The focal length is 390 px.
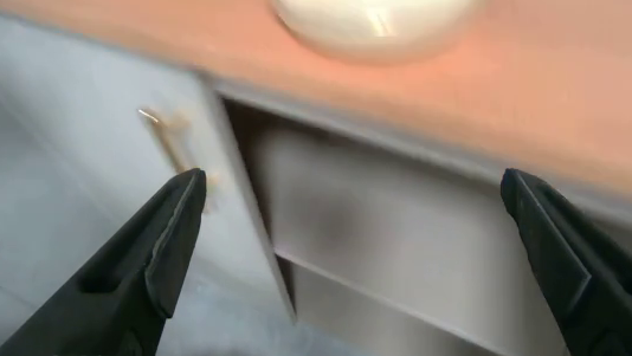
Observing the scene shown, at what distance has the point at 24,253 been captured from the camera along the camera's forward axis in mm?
681

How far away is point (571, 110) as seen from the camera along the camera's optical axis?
0.743ft

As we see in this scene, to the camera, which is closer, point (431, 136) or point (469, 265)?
point (431, 136)

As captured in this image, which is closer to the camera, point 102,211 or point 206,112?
point 206,112

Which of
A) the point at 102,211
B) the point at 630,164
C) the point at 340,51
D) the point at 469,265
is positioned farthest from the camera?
the point at 102,211

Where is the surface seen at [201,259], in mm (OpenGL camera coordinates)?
(-219, -158, -743)

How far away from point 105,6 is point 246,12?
0.438 ft

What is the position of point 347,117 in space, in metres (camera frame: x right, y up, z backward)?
(0.021, 0.039, -0.251)

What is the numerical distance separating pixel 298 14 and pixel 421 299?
42.9cm

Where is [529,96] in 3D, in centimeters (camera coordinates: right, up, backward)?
(13.4, 5.1, -23.8)

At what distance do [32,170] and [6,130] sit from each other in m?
0.079

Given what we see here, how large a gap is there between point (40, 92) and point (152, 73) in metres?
0.252

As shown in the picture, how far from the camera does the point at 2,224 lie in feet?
2.090

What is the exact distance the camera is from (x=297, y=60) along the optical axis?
0.912ft

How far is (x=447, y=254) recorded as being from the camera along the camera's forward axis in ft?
1.907

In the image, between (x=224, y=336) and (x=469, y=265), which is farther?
(x=224, y=336)

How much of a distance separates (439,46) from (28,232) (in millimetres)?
734

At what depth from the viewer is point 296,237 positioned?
632mm

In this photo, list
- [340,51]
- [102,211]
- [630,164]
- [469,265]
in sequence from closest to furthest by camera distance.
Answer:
[630,164] → [340,51] → [469,265] → [102,211]

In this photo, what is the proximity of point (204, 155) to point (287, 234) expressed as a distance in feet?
0.938

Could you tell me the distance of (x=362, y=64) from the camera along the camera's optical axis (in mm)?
269

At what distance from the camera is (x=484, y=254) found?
0.573 meters

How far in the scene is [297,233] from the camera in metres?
0.634
